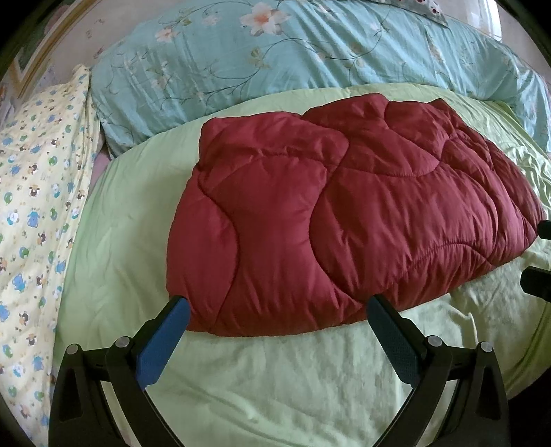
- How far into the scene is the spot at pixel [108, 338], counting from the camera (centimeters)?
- 25.1 cm
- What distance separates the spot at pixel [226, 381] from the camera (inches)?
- 8.0 in
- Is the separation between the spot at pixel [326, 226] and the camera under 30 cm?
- yes
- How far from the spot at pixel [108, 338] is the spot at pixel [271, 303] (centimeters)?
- 31.9 cm
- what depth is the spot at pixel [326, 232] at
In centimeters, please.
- 19.0 cm
